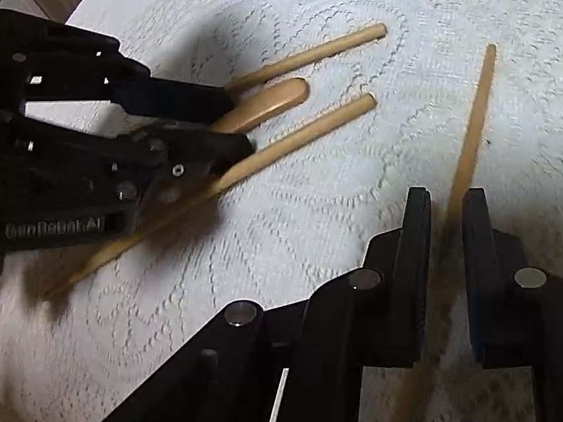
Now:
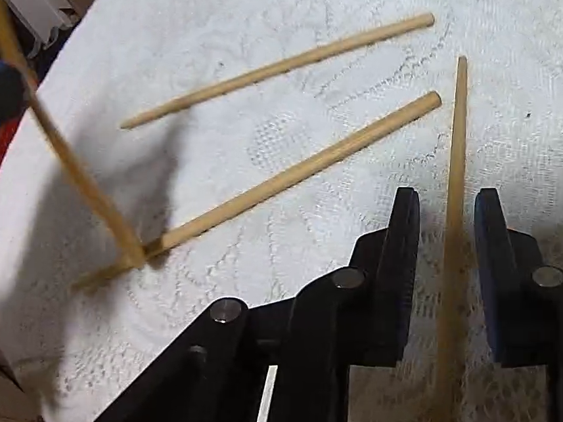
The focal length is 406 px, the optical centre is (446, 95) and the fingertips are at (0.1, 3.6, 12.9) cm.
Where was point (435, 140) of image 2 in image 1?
[381, 171]
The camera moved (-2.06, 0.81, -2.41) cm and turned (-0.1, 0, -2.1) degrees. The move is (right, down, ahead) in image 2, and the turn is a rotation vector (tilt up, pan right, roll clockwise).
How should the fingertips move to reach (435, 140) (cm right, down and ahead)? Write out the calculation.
Same point in image 1: (381, 171)
Lens distortion: small
Without the rotation = (381, 171) rotated by (0.1, 0, 2.1) degrees = (378, 168)
Shift in x = 378 - 435 = -57 px
Pixels from centre = 378 - 446 = -68 px
Depth = (focal length * move right - pixels from centre * move ahead) / shift = (406 * (-2.06) - (-68) * (-2.41)) / (-57) = (-836.36 - 163.88) / (-57) = -1000.24 / (-57) = 17.5 cm
Right of the camera = (x - centre x) * depth / focal length = (435 - 446) * 17.5 / 406 = -0.5 cm
Down from the camera = (y - centre y) * depth / focal length = (140 - 95) * 17.5 / 406 = 1.9 cm
Offset = (right, down, depth) - fingertips = (-0.5, 1.9, 17.5) - (0.1, 3.6, 12.9) = (-0.6, -1.7, 4.6) cm
If I closed now, would that point be between the fingertips? no
